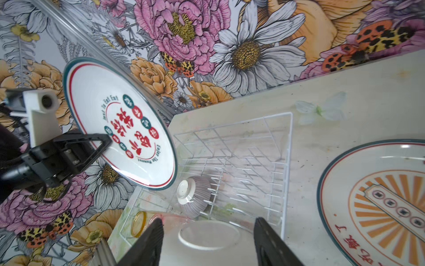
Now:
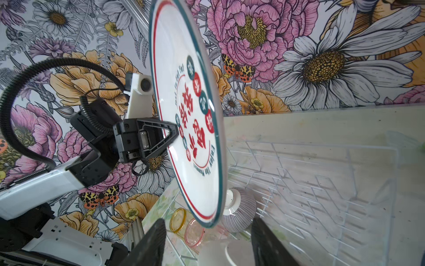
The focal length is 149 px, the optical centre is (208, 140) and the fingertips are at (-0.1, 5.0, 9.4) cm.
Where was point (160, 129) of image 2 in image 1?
[87, 142]
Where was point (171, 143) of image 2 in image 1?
[105, 150]
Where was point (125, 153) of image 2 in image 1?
[53, 177]
